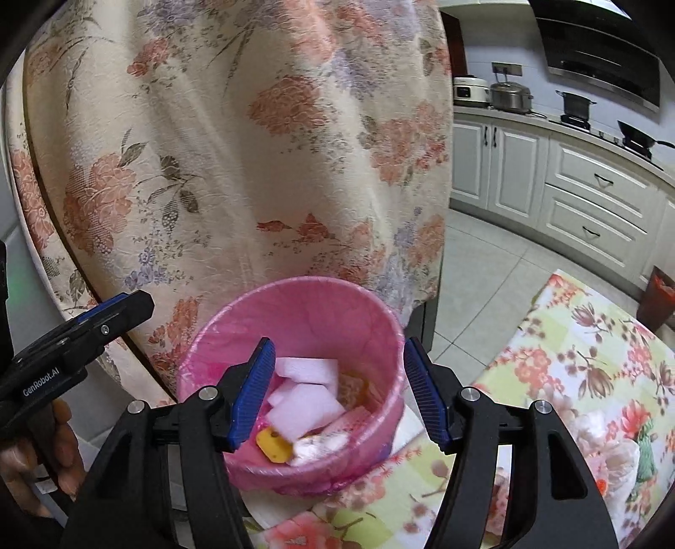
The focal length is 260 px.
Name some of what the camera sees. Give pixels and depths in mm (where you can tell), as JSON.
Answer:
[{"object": "yellow scrap", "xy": [274, 443], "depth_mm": 280}, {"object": "wrapper", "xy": [320, 447], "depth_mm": 250}, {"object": "flowered tablecloth", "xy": [569, 359]}]

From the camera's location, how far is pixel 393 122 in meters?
0.342

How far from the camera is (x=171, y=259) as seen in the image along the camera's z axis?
0.829 feet

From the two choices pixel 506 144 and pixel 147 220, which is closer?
pixel 147 220

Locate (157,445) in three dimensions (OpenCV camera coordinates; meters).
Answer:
(-0.061, 0.056, 0.057)

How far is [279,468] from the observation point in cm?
15.2

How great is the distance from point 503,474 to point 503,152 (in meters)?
1.663

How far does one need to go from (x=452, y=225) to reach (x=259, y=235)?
5.396 feet

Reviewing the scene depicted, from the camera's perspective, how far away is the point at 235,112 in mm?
226

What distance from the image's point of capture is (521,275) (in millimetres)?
1173

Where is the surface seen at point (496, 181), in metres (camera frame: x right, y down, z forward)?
(1.019, -0.630, 1.377)

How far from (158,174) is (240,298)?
18.4cm

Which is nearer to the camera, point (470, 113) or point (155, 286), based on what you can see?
point (155, 286)

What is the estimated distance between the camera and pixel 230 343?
1.032 ft

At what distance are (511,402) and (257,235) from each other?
1.202 feet

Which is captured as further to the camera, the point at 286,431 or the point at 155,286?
the point at 286,431

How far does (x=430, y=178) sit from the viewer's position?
0.449 meters

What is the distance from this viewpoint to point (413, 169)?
415mm
